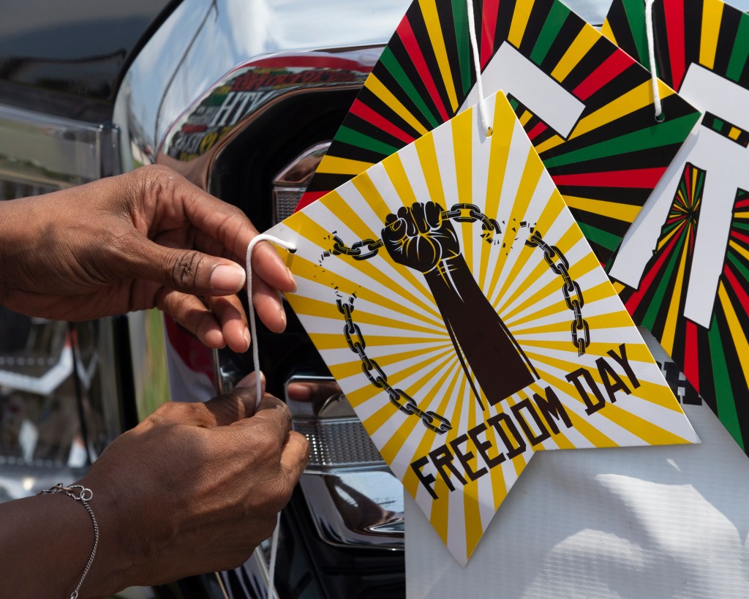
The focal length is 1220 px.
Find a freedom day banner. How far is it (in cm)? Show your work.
Position in the image: (470, 319)
Edges: (377, 165), (549, 446)
Size in the image = sqrt((549 - 377)^2 + (446 - 165)^2) = 329 px
Real size: about 18.4 cm
Depth = focal length * real size / size in the image = 1220 * 18.4 / 329 = 68.2 cm
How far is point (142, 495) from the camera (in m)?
0.697
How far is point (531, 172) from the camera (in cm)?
65.6
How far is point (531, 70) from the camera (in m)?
0.660
